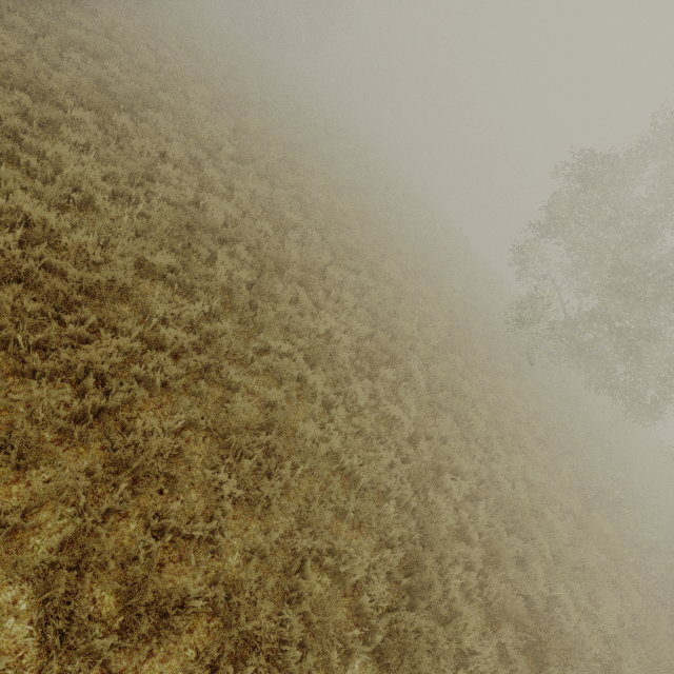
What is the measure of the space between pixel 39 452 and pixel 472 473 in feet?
24.5

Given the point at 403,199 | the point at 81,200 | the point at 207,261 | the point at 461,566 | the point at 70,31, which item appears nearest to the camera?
the point at 461,566

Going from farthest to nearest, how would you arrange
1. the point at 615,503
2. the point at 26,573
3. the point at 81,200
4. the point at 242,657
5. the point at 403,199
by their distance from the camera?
the point at 403,199, the point at 615,503, the point at 81,200, the point at 242,657, the point at 26,573

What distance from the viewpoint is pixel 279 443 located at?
4.90m

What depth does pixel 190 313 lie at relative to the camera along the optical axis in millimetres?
5344

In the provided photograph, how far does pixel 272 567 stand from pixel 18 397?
332 cm

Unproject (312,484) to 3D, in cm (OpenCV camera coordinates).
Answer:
(-39, 232, 529)

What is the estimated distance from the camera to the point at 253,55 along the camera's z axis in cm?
2831

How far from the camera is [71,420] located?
3781mm

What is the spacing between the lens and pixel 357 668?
4.03 m

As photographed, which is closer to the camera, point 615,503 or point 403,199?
point 615,503

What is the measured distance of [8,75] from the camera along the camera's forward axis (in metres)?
6.64

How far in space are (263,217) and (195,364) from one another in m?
5.68

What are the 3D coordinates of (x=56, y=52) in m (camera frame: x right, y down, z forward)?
(-7.09, -7.20, 8.52)

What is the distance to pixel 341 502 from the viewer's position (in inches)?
202

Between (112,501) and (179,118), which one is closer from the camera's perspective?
(112,501)

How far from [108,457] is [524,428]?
36.8ft

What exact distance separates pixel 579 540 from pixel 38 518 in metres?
10.9

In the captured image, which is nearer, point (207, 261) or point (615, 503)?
point (207, 261)

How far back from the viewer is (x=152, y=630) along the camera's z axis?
3176mm

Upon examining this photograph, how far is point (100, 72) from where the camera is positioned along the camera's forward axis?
8656mm

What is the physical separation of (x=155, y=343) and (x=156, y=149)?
20.4 ft

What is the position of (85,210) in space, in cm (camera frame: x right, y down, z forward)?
(-454, -229, 609)
